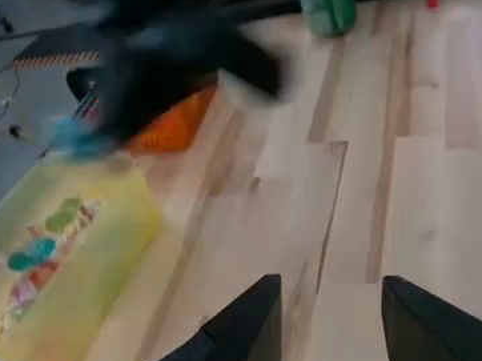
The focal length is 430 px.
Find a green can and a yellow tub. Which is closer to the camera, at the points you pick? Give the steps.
Green can: pixel (326, 0), depth ~ 50.6 cm
Yellow tub: pixel (16, 299), depth ~ 35.6 cm
Depths: 35.6 < 50.6
Closer to the camera: yellow tub
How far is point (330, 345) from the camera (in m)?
0.289
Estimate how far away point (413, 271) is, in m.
0.307
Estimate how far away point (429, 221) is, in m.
0.330
